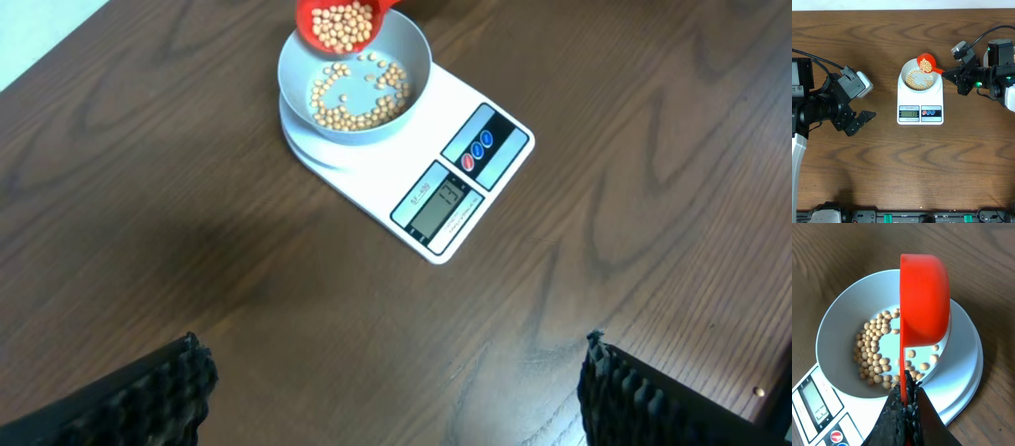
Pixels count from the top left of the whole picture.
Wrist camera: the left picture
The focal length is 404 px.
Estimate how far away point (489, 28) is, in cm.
41.6
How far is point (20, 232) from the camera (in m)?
0.364
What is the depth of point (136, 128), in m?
0.392
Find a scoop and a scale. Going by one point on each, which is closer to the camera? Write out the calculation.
Scoop: pixel (341, 23), depth ~ 31.5 cm
Scale: pixel (441, 186), depth ~ 34.7 cm
Depths: 31.5 < 34.7
Closer: scoop
